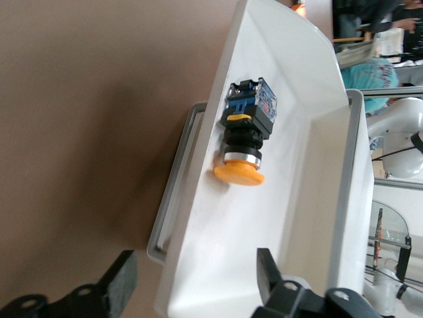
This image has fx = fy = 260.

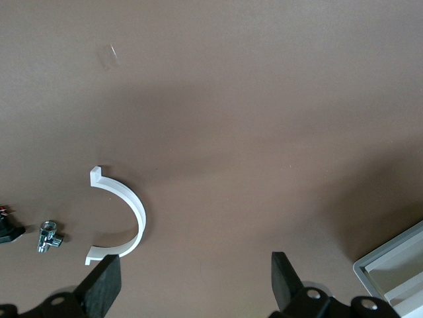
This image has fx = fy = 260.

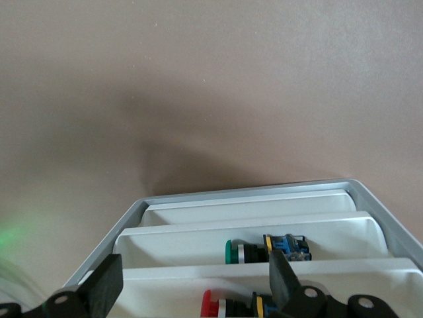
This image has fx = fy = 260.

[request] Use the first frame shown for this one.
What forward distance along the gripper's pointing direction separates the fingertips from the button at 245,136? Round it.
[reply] 2 in from the fingertips.
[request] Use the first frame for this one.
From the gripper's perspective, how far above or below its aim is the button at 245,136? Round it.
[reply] Just 3 in up.
